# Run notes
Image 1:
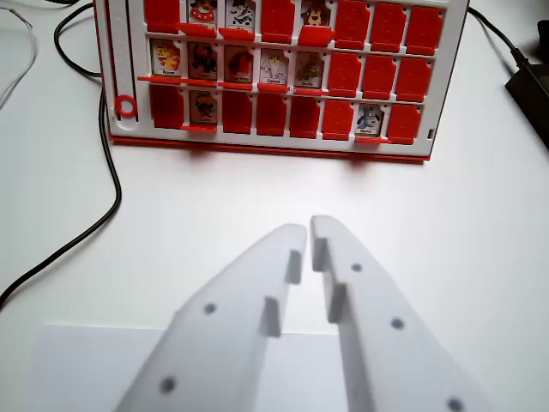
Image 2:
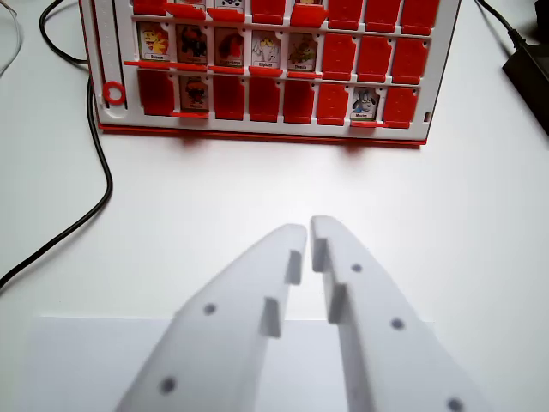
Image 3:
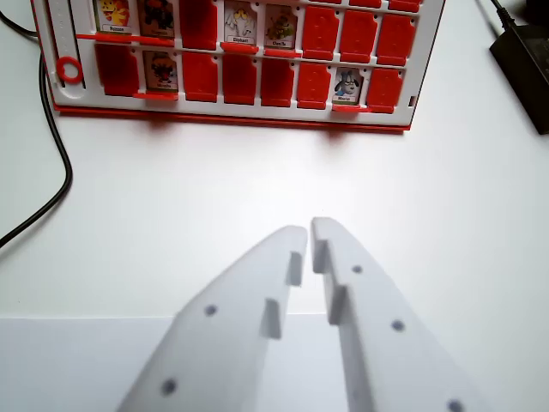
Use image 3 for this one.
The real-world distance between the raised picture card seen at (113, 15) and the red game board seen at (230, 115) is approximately 10.9 cm.
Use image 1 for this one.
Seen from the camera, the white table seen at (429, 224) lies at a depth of 26.9 cm.
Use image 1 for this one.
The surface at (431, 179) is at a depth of 29.1 cm.
